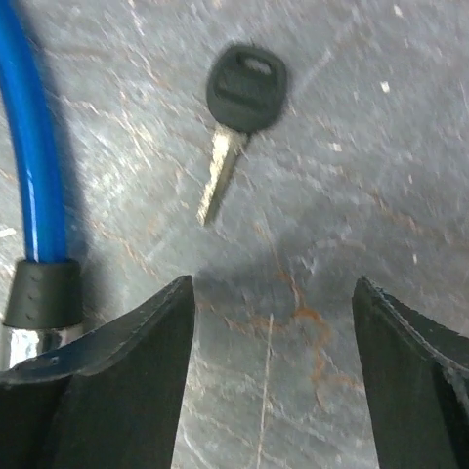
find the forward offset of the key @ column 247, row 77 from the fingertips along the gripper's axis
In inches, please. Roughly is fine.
2 in

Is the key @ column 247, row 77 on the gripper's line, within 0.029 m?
no

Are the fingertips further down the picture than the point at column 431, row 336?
no

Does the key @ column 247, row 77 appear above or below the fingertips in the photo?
above

